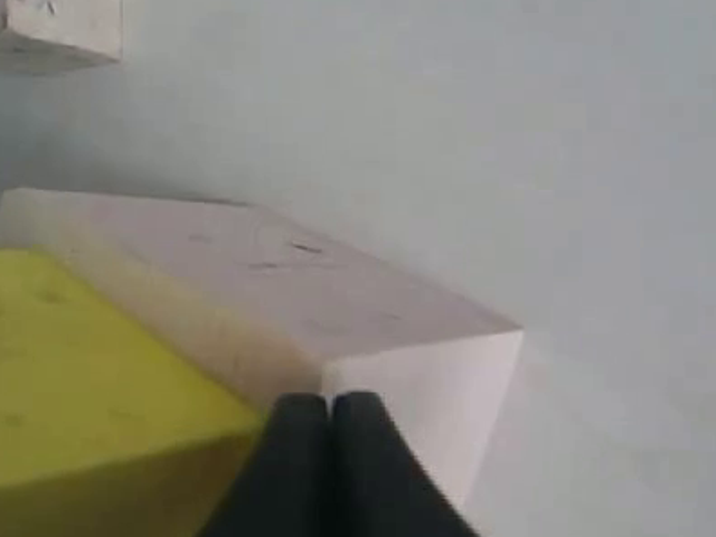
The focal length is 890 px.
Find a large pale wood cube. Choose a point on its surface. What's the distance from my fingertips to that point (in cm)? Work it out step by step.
Where the fingertips would meet: pixel (329, 463), depth ≈ 12.0 cm
Large pale wood cube: pixel (279, 310), depth ≈ 14.7 cm
Ahead = object depth - fingertip depth = 14.7 - 12.0 = 2.7 cm
Right of the fingertips ≈ -0.8 cm
Down from the fingertips ≈ -1.8 cm
Total distance = sqrt(ahead^2 + right^2 + down^2) = sqrt(2.7^2 + (-0.8)^2 + (-1.8)^2) = 3.3 cm
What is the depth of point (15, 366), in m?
0.117
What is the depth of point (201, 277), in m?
0.151
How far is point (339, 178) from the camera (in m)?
0.223
